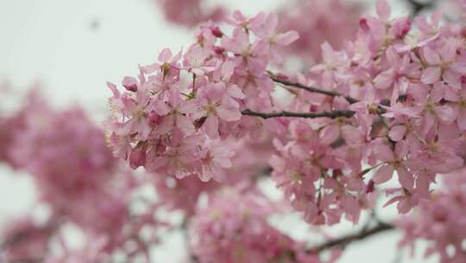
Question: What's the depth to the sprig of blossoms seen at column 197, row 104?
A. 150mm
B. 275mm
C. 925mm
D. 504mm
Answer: D

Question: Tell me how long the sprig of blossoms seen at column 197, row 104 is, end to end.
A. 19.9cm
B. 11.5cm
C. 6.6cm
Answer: B

